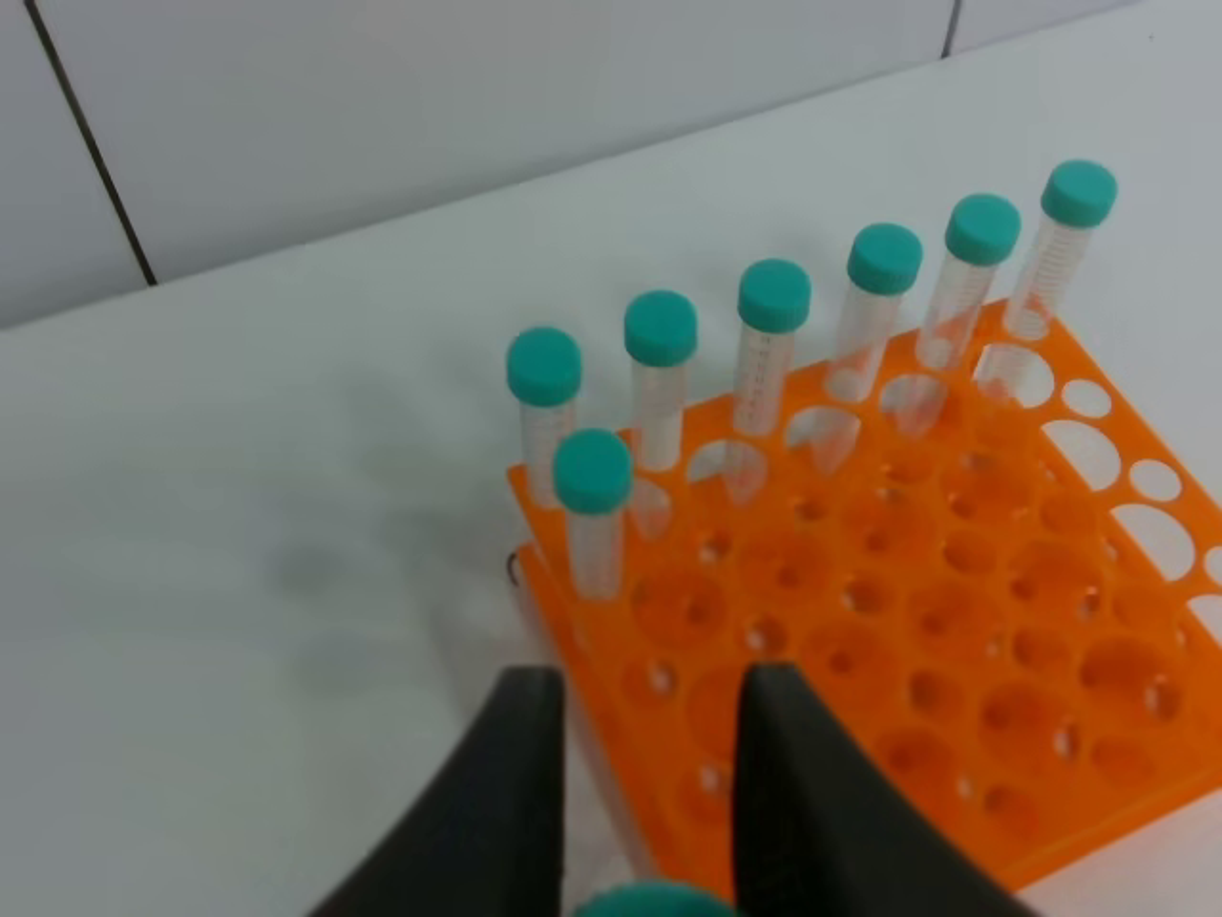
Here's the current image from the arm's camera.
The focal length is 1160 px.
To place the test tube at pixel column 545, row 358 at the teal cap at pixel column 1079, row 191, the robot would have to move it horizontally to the right in the image.
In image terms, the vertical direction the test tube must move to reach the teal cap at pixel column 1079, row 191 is up.
